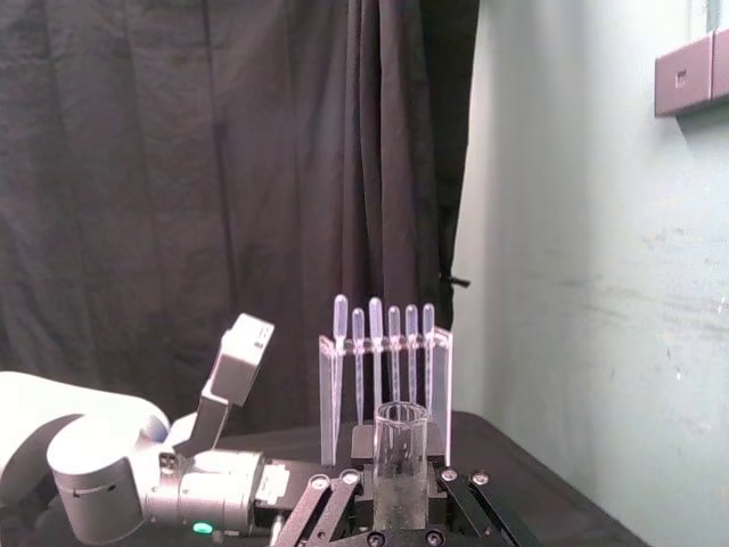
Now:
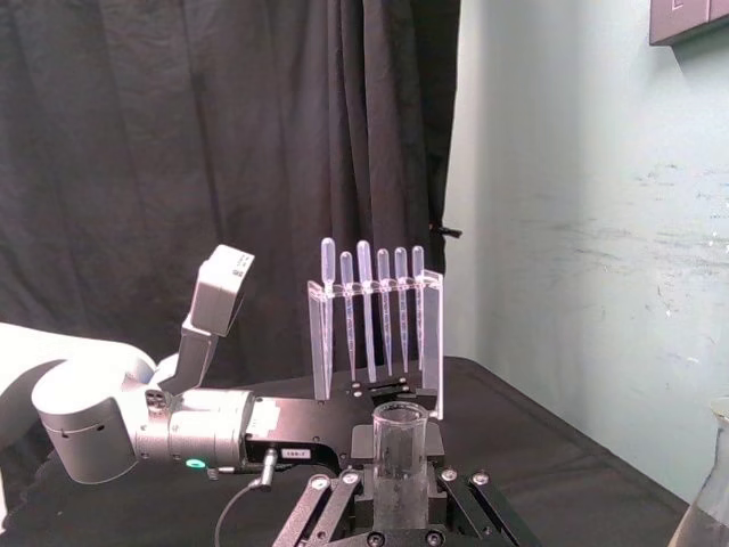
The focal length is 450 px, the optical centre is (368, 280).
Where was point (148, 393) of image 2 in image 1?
[162, 455]
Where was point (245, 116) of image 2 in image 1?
[263, 164]
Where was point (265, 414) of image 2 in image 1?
[275, 478]
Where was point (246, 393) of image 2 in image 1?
[257, 456]
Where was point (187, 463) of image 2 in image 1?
[194, 527]
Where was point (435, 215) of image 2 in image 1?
[445, 265]
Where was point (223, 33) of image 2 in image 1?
[247, 87]
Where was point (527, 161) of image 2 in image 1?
[536, 216]
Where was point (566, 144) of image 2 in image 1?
[575, 203]
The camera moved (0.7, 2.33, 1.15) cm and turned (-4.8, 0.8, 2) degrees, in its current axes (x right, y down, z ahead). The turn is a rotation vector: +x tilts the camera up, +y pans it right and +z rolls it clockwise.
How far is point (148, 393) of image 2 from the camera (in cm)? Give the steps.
In image 1: (162, 455)
Lens distortion: small
Without the rotation = (162, 455) rotated by (4.8, -0.8, -2) degrees = (166, 421)
Disparity in y = 421 - 393 = 28 px
Pixels from centre = 421 - 280 = 141 px
Depth = (focal length · move down - pixels from centre · move ahead) / disparity = (450 · 2.33 - 141 · 1.15) / 28 = (1048.5 - 162.15) / 28 = 886.35 / 28 = 31.7 cm
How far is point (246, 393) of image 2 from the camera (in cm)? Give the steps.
In image 1: (257, 456)
Lens distortion: small
Without the rotation = (257, 456) rotated by (4.8, -0.8, -2) degrees = (259, 418)
Disparity in y = 418 - 393 = 25 px
Pixels from centre = 418 - 280 = 138 px
Depth = (focal length · move down - pixels from centre · move ahead) / disparity = (450 · 2.33 - 138 · 1.15) / 25 = (1048.5 - 158.7) / 25 = 889.8 / 25 = 35.6 cm
